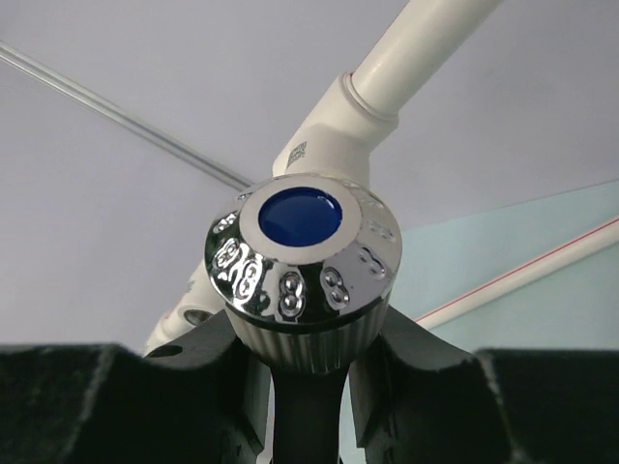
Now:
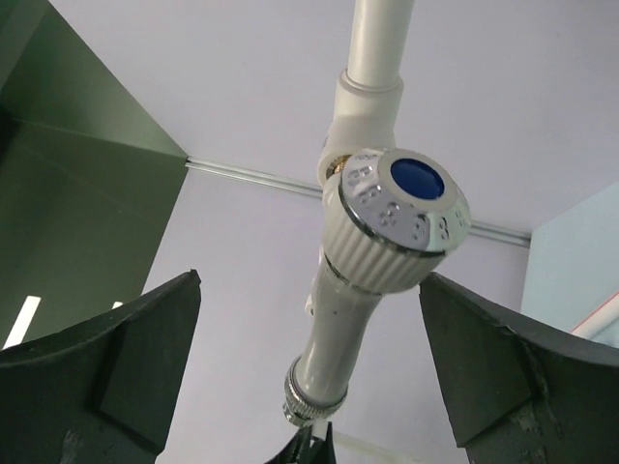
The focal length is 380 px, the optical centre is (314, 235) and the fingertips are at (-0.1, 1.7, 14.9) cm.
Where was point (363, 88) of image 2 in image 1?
[366, 107]
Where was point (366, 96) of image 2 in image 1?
[365, 117]
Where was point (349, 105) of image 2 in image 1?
[342, 118]
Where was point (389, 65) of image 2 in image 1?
[407, 95]
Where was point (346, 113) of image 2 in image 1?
[335, 126]
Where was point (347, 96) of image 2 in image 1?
[344, 106]
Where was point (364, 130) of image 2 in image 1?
[350, 158]
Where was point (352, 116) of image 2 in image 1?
[341, 132]
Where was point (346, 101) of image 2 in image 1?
[339, 112]
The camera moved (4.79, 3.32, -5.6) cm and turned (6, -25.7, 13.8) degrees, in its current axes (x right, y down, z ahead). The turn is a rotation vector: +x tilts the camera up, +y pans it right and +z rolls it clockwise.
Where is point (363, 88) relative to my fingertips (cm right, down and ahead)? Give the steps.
Same point in image 1: (366, 107)
Lens distortion: small
Corrected for the turn = (366, 107) rotated by (-6, 25.7, -13.8) degrees = (523, 102)
Shift in x = 523 - 363 = 160 px
Pixels from centre = 523 - 314 = 209 px
Depth = (focal length · move right - pixels from centre · move ahead) / shift = (380 · 4.79 - 209 · (-5.6)) / 160 = (1820.2 - (-1170.4)) / 160 = 2990.6 / 160 = 18.7 cm
Right of the camera = (x - centre x) · depth / focal length = (363 - 314) · 18.7 / 380 = 2.4 cm
Down from the camera = (y - centre y) · depth / focal length = (88 - 235) · 18.7 / 380 = -7.2 cm
From the fingertips = (right, down, depth) - fingertips = (2.4, -7.2, 18.7) - (-0.1, 1.7, 14.9) = (2.5, -8.9, 3.8) cm
Is that point where the fingertips would close? no
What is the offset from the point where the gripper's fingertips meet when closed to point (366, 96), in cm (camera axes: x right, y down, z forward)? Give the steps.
Same point in image 1: (365, 117)
Lens distortion: small
Corrected for the turn = (365, 117) rotated by (-6, 25.7, -13.8) degrees = (525, 112)
Shift in x = 525 - 366 = 159 px
Pixels from centre = 525 - 314 = 211 px
Depth = (focal length · move right - pixels from centre · move ahead) / shift = (380 · 4.79 - 211 · (-5.6)) / 159 = (1820.2 - (-1181.6)) / 159 = 3001.8 / 159 = 18.9 cm
Right of the camera = (x - centre x) · depth / focal length = (366 - 314) · 18.9 / 380 = 2.6 cm
Down from the camera = (y - centre y) · depth / focal length = (96 - 235) · 18.9 / 380 = -6.9 cm
From the fingertips = (right, down, depth) - fingertips = (2.6, -6.9, 18.9) - (-0.1, 1.7, 14.9) = (2.7, -8.6, 4.0) cm
Is that point where the fingertips would close? no
